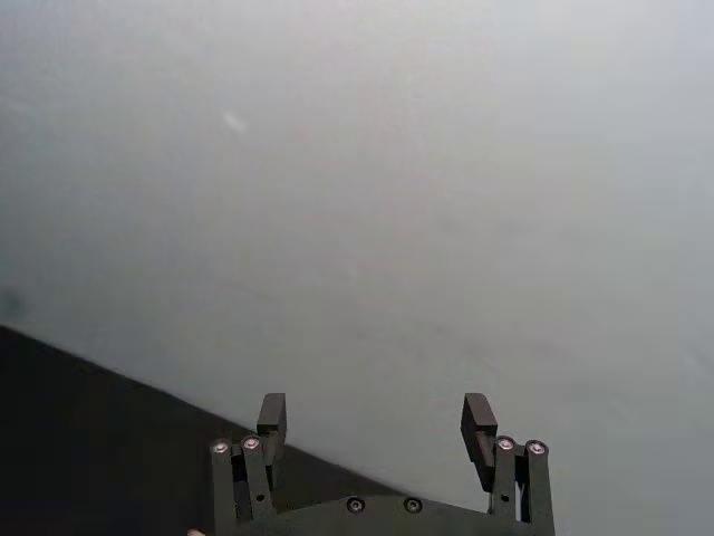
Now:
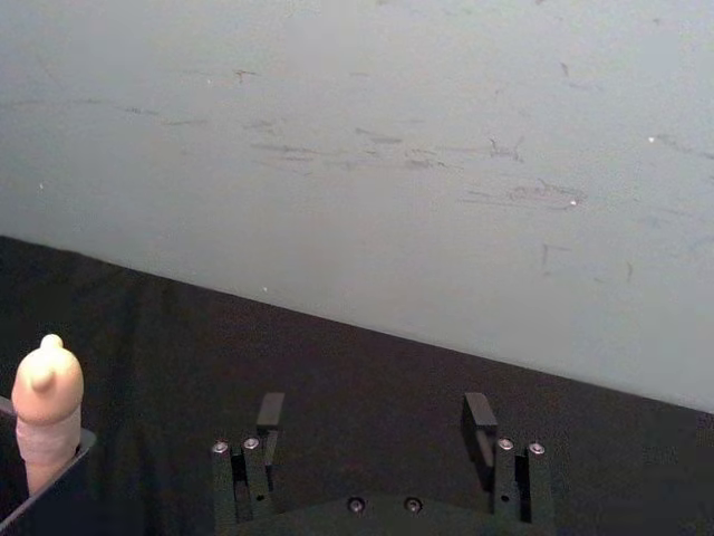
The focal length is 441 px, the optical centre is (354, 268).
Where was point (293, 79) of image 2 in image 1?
[364, 273]
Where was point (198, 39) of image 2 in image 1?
[290, 236]
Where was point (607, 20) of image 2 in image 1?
[626, 255]
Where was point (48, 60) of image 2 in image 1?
[172, 240]
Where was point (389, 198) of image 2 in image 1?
[441, 376]
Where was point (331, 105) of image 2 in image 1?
[394, 296]
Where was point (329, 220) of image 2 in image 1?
[386, 389]
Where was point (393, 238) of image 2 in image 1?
[443, 412]
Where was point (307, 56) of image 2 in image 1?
[376, 257]
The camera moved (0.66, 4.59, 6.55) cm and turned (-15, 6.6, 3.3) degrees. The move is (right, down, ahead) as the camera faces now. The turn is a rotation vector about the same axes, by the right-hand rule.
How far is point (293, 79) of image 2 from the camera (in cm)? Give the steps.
Match in image 1: (364, 273)
Lens distortion: small
Corrected for the turn = (364, 273) rotated by (15, -6.6, -3.3) degrees = (309, 156)
Parallax in y = 156 - 79 = 77 px
Pixels from centre = 156 - 268 = -112 px
Depth = (focal length · move down - pixels from centre · move ahead) / parallax = (441 · 4.59 - (-112) · 6.55) / 77 = (2024.19 - (-733.6)) / 77 = 2757.79 / 77 = 35.8 cm
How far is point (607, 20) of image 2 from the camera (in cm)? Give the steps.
Match in image 1: (626, 255)
Lens distortion: small
Corrected for the turn = (626, 255) rotated by (15, -6.6, -3.3) degrees = (566, 126)
Parallax in y = 126 - 20 = 106 px
Pixels from centre = 126 - 268 = -142 px
Depth = (focal length · move down - pixels from centre · move ahead) / parallax = (441 · 4.59 - (-142) · 6.55) / 106 = (2024.19 - (-930.1)) / 106 = 2954.29 / 106 = 27.9 cm
